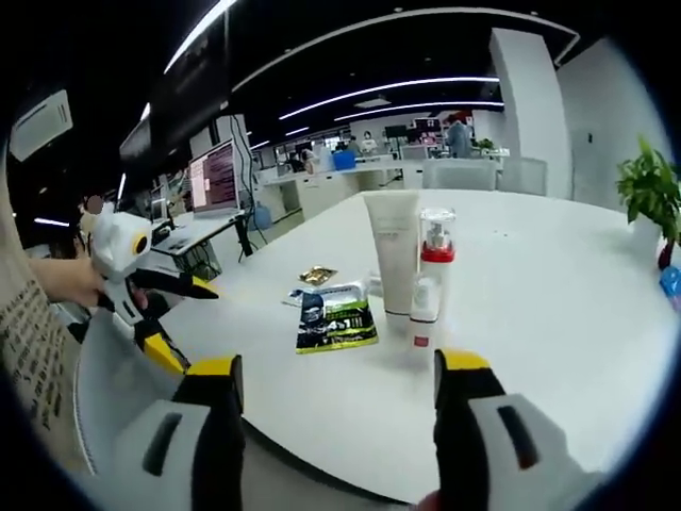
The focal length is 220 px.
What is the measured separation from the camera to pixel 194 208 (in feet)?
2.535

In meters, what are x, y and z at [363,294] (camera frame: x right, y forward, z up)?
(0.044, 0.388, -0.069)

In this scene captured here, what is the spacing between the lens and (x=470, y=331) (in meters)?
0.256

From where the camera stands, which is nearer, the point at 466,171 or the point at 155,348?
the point at 155,348

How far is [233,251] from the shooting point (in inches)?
83.42

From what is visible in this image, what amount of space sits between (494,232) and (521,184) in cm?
143.1

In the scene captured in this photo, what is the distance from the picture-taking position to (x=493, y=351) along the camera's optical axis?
0.701 feet

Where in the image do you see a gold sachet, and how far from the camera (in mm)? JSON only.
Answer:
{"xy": [316, 276], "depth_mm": 479}

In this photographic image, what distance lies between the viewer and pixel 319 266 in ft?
1.693

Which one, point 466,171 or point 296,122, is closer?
point 466,171

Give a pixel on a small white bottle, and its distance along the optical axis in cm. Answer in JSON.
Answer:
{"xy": [424, 309], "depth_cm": 19.2}

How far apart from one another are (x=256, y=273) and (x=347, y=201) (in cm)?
65.3

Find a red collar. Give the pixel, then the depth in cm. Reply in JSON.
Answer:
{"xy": [436, 256], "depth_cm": 21.4}

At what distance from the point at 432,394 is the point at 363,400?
3.02 inches

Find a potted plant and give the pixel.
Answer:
(651, 192)

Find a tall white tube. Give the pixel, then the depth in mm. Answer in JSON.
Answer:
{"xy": [393, 253], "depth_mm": 248}

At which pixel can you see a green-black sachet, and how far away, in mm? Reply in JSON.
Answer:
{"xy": [335, 317], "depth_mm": 343}

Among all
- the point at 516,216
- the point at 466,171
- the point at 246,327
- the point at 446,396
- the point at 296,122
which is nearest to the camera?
the point at 446,396

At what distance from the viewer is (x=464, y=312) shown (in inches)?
11.50

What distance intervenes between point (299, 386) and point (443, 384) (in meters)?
0.220

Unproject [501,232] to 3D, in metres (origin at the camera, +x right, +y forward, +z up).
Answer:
(0.445, 0.488, 0.061)

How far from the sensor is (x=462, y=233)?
0.530m

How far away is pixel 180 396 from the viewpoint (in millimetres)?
56
